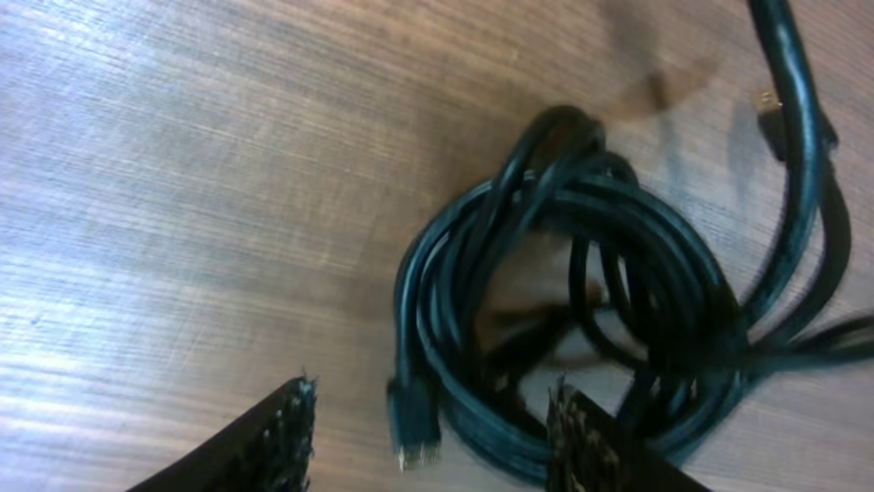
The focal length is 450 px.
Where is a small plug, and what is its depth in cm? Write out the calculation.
Position in the image: (414, 424)
Endpoints: (391, 425), (437, 420)
Size in the image = √((437 - 391)² + (425 - 420)²) = 46 px
Physical size ≈ 1.4 cm
Depth = focal length · physical size / size in the image = 450 · 1.4 / 46 = 13.7 cm
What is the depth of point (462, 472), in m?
0.188
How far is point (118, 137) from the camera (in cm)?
12.2
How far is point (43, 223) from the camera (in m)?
0.124
